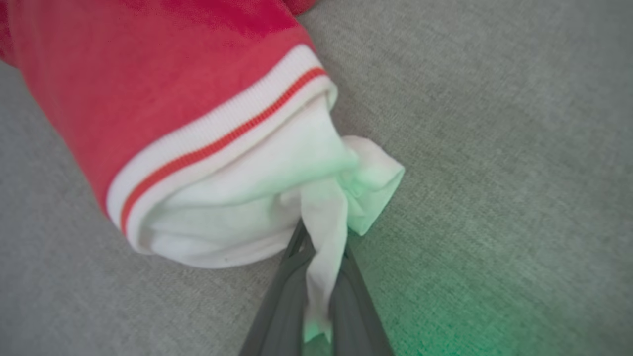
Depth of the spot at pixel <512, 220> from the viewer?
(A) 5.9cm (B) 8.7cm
B
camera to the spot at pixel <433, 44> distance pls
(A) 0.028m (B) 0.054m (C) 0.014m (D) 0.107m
D
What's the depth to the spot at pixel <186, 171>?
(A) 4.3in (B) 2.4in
B
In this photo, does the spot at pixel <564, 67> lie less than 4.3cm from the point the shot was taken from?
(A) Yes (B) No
B
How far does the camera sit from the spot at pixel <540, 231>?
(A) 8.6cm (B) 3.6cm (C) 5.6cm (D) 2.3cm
A
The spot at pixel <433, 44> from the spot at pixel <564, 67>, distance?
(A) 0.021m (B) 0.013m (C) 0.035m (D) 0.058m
D
